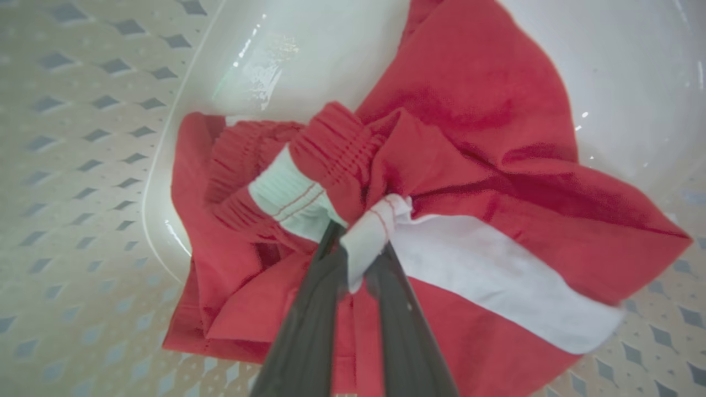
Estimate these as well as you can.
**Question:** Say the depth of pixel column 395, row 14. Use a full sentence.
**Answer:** Pixel column 395, row 14 has a depth from the camera of 13.4 centimetres.

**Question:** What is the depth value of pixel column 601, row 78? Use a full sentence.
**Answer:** Pixel column 601, row 78 has a depth from the camera of 12.0 centimetres.

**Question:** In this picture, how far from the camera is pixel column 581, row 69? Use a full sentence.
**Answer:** Pixel column 581, row 69 lies at roughly 12.5 centimetres from the camera.

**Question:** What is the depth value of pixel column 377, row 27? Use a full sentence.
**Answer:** From the viewpoint of this photo, pixel column 377, row 27 is 13.2 centimetres away.

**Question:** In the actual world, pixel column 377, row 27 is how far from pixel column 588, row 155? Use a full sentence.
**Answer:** The distance from pixel column 377, row 27 to pixel column 588, row 155 is 13.0 centimetres.

